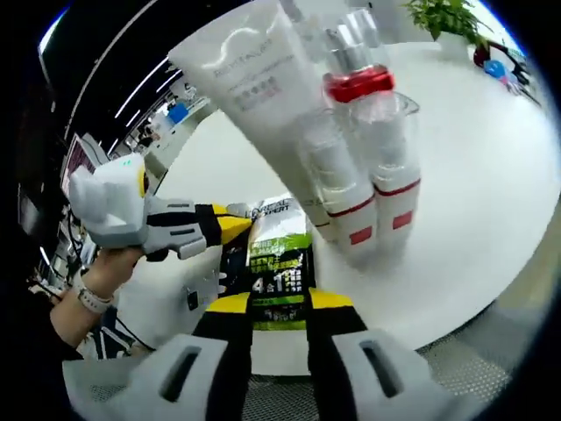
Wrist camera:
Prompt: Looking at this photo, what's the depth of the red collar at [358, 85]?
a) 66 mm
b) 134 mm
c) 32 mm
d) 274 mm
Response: a

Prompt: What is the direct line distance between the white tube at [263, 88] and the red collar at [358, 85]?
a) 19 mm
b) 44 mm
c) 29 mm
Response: b

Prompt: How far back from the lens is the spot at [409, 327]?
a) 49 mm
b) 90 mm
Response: b

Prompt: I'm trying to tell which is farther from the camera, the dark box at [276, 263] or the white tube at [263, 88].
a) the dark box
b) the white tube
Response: a

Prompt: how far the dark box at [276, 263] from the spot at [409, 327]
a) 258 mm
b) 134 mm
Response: b

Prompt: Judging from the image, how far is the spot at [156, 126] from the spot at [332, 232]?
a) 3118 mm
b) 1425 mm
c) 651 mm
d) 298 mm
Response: a

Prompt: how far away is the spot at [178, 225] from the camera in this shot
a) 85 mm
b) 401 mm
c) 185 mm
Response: c

